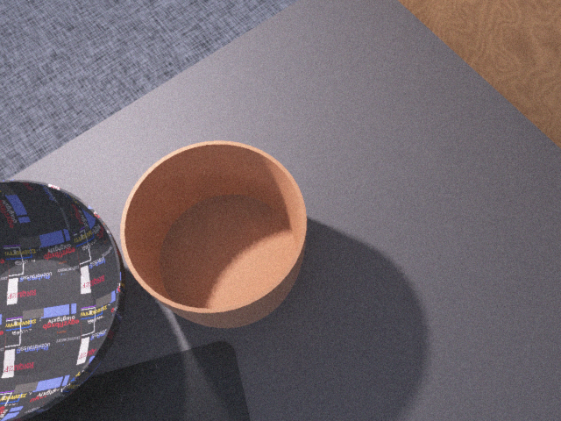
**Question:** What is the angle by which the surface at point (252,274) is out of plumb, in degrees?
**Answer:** 90

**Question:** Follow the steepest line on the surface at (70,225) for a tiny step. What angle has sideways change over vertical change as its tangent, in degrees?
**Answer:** 38

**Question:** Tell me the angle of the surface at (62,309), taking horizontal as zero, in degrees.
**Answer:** 0

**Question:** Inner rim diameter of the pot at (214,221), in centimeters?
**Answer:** 15

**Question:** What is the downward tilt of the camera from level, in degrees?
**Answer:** 67

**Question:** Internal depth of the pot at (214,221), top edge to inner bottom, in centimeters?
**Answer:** 9

